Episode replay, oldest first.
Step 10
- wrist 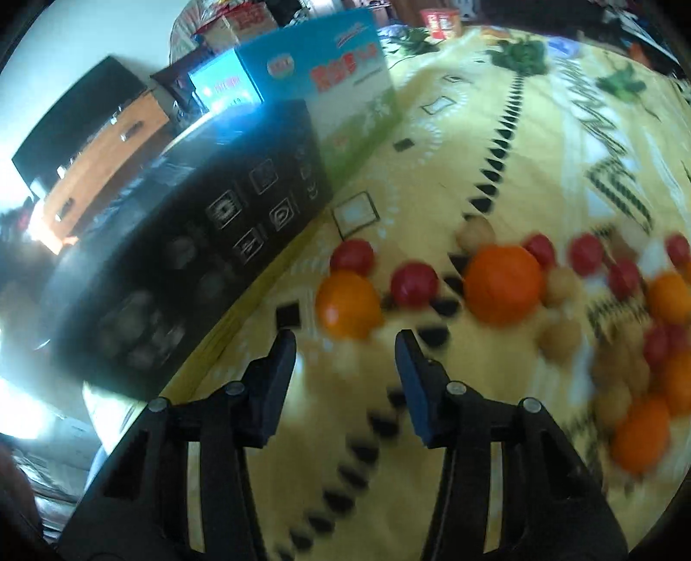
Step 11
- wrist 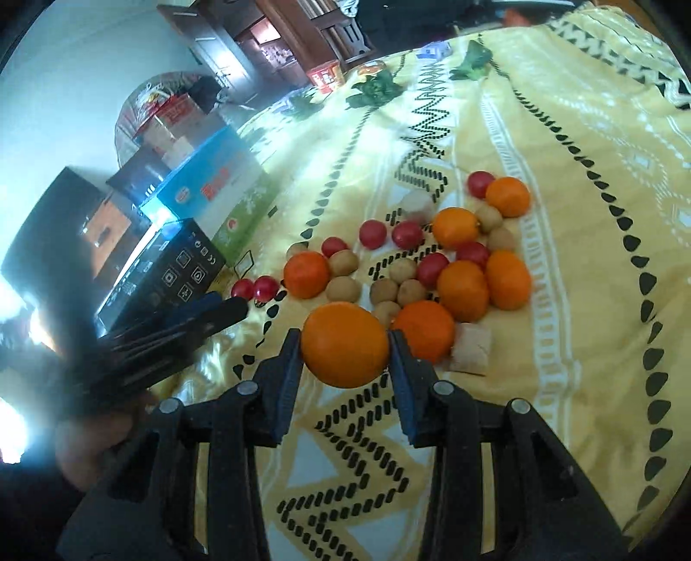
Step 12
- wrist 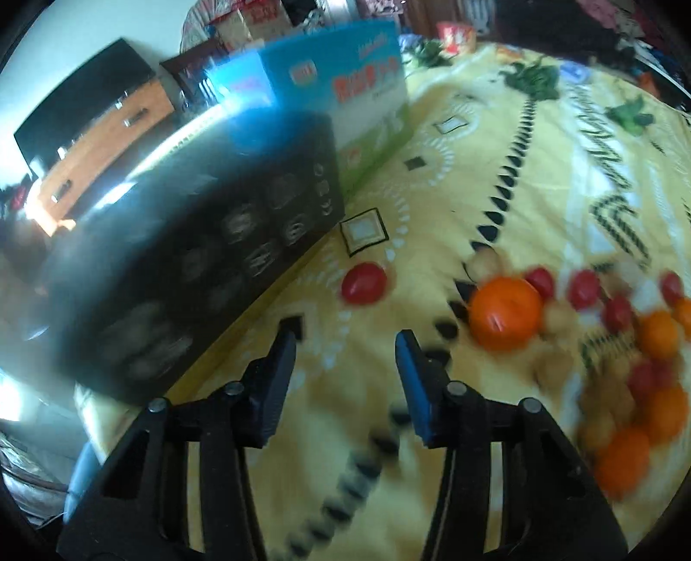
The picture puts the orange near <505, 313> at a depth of 11.8 cm.
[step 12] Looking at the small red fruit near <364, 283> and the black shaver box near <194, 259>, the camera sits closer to the black shaver box.
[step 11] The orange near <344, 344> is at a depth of 10.0 cm.
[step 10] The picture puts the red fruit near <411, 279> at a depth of 13.4 cm.
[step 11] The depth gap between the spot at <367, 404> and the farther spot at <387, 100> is 34.4 cm.
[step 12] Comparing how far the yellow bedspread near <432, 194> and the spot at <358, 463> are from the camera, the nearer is the spot at <358, 463>.
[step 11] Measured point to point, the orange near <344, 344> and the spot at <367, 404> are 8.2 cm apart.
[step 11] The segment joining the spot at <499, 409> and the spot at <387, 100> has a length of 61.8 cm.
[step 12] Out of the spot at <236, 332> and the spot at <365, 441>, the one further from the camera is the spot at <236, 332>.
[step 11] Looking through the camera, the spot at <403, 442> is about 13.3 cm away.
